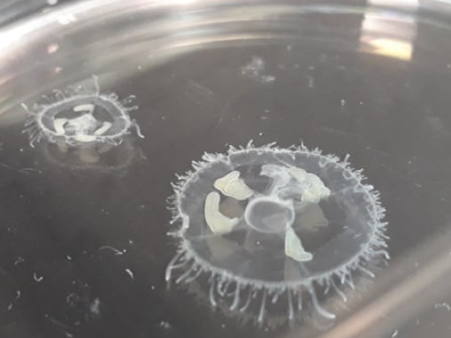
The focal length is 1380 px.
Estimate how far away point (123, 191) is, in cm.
12.3
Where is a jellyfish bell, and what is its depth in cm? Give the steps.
Location: (276, 231)
Edge pixels: (175, 227), (384, 233)
Apparent size = √((384 − 175)² + (233 − 227)²) = 209 px
True size ≈ 1.8 cm
Distance = focal length × true size / apparent size = 1380 × 1.8 / 209 = 11.9 cm
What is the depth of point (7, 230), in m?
0.121
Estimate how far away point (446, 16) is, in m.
0.143
